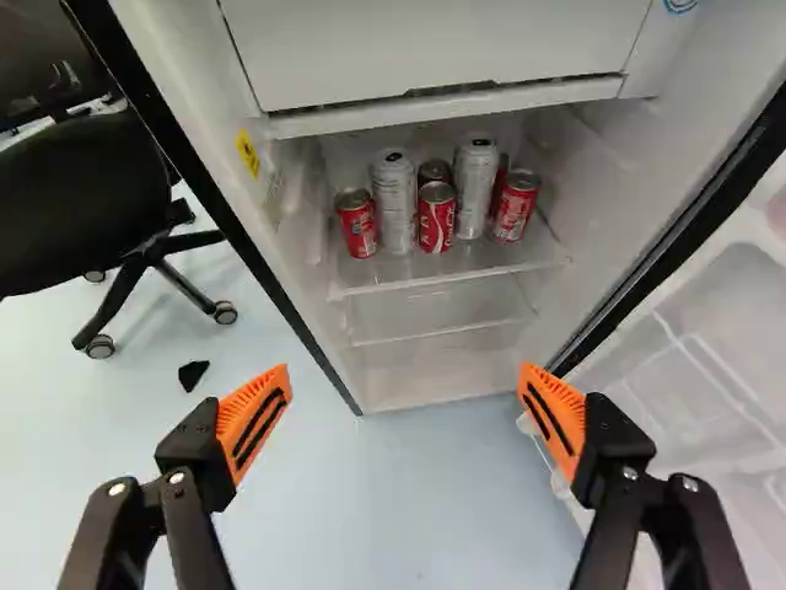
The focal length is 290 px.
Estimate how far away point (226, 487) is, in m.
0.119
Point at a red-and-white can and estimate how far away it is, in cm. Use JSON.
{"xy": [522, 183], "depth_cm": 44.0}
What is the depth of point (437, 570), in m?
0.552
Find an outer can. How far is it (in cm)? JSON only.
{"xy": [437, 196], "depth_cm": 43.1}
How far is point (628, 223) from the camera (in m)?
0.362
